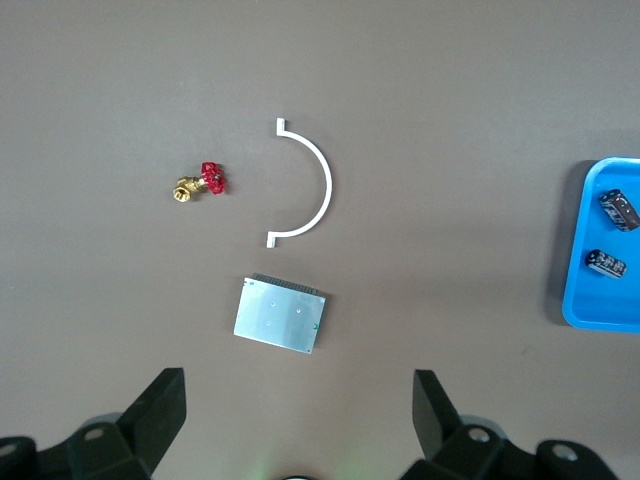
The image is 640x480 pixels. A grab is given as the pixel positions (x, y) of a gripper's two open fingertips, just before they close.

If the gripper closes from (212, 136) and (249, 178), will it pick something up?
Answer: No

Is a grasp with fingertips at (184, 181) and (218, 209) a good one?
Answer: No

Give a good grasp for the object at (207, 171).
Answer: [[197, 156], [233, 199]]

